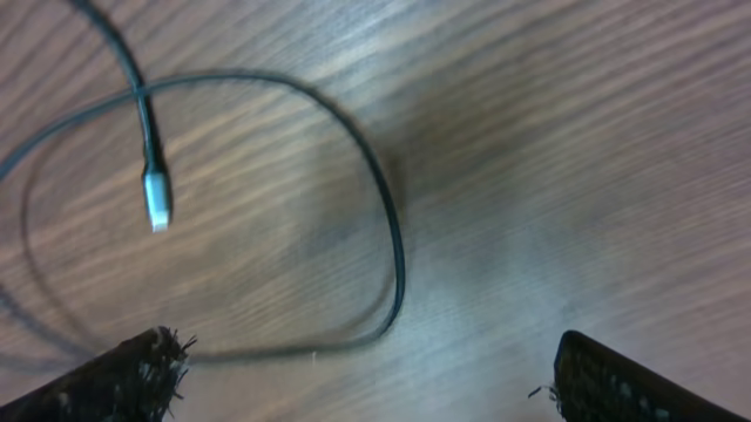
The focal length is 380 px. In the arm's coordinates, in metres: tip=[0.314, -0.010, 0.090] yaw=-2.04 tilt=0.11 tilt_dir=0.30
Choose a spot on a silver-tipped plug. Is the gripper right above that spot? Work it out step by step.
Silver-tipped plug: at (157, 191)
Going straight down, the gripper lands at: (388, 212)
Error right in the picture ≈ -0.115 m
Error up in the picture ≈ 0.009 m
Picture right, in the arm's axes = (cos(yaw), sin(yaw)) = (cos(-2.04), sin(-2.04)) = (-0.452, -0.892)
Picture up, in the arm's axes = (-sin(yaw), cos(yaw)) = (0.892, -0.452)
Move = error right × picture right + error up × picture up = -0.115 × (-0.452, -0.892) + 0.009 × (0.892, -0.452) = (0.060, 0.099) m
Target = tip + move = (0.314, -0.010) + (0.060, 0.099) = (0.374, 0.089) m
Distance to move = √(0.060² + 0.099²) = 0.116 m
Lined up (within 0.02 m)? 0.116 ≥ 0.02, so no
